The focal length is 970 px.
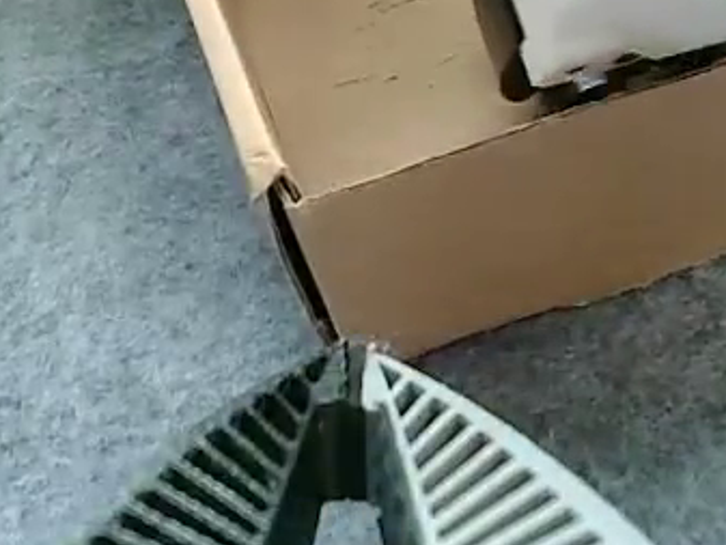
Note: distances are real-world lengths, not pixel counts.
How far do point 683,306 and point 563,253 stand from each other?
0.033 m

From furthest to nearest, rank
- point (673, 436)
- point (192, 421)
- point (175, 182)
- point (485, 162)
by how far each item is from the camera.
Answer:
point (175, 182), point (192, 421), point (673, 436), point (485, 162)

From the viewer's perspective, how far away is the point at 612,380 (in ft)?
0.639

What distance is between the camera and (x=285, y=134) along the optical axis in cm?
24.9

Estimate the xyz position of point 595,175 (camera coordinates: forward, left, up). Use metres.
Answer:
(0.171, -0.041, 0.017)

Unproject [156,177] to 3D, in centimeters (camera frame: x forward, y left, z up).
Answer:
(25.2, 5.3, 2.5)

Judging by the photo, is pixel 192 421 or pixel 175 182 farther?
pixel 175 182

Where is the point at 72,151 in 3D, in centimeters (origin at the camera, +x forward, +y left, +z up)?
(26.4, 7.8, 3.3)

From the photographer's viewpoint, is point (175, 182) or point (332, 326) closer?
point (332, 326)

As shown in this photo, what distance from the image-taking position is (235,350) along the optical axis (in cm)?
21.7

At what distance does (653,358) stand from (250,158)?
3.56 inches

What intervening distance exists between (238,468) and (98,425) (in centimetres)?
11.6

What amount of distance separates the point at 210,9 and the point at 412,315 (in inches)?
2.78

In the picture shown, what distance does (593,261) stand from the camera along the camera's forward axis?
19.3 centimetres

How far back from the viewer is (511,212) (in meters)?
0.172

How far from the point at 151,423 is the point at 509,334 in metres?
0.079

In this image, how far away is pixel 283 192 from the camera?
17.0 cm

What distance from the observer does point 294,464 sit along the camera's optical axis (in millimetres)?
108

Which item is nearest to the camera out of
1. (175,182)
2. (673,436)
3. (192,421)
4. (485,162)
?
(485,162)

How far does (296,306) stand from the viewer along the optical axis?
22.1cm

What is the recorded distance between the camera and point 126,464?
20.7cm

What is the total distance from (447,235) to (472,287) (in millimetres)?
19

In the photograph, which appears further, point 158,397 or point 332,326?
point 158,397
